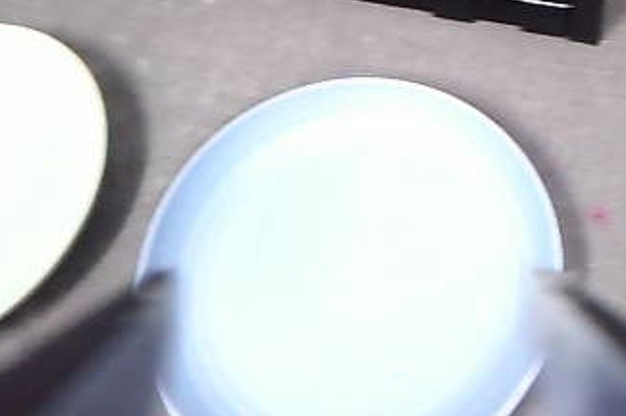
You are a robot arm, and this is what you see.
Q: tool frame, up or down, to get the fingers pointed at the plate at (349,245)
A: Move the gripper down.
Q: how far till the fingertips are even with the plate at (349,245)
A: The plate at (349,245): 261 mm.
